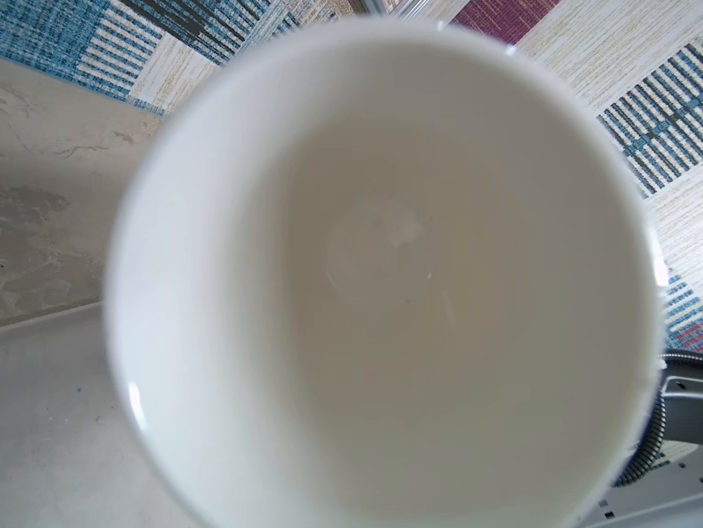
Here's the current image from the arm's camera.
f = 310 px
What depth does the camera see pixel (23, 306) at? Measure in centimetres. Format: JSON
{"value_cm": 23.8}

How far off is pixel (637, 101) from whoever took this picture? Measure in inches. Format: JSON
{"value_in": 20.3}

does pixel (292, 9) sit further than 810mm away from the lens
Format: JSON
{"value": false}

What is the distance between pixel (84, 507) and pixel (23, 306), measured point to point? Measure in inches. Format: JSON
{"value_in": 5.5}

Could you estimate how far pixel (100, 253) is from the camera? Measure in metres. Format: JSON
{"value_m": 0.305}

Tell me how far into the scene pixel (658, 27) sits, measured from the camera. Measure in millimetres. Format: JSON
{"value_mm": 495}

